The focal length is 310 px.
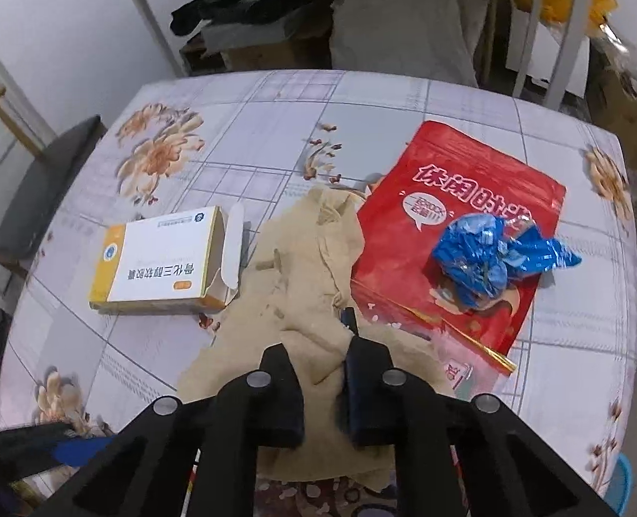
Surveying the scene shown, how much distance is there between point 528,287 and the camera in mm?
167

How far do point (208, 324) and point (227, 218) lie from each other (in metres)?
0.086

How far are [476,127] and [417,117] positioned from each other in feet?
0.192

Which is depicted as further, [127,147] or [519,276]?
[127,147]

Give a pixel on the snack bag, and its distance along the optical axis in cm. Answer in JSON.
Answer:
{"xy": [326, 509], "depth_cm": 13.5}

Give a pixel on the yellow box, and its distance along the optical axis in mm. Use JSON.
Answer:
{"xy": [162, 261], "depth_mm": 195}

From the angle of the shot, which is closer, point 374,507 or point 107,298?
point 374,507

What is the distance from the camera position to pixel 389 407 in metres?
0.069

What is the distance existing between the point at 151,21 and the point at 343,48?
0.634 meters

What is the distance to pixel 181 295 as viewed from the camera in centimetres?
18.1

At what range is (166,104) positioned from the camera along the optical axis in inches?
14.58

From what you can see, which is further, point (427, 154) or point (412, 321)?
point (427, 154)

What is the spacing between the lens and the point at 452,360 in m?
0.157

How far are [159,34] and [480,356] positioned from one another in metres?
1.115

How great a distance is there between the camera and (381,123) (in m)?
0.263

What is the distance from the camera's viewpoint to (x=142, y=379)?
0.190 m

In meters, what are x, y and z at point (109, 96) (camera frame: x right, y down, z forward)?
(-0.904, -0.684, 0.949)

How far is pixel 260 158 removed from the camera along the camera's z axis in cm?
26.9

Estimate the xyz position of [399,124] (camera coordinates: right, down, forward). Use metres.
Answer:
(0.076, -0.124, 0.259)
